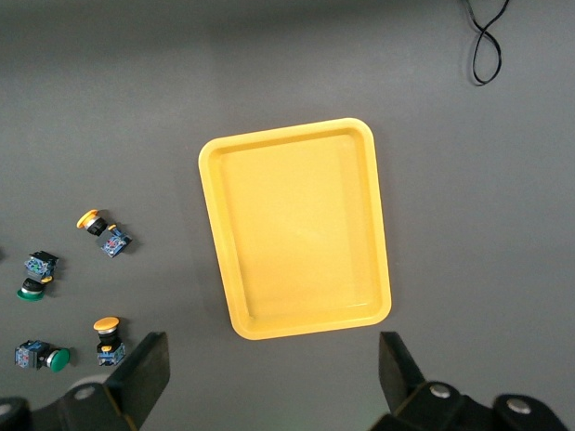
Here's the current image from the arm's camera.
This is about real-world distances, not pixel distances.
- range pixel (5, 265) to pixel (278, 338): 49.6 cm
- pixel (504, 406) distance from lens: 9.5 cm
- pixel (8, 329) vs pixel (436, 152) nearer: Pixel (436, 152)
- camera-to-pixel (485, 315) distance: 60.7 cm
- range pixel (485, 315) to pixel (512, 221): 16.7 cm
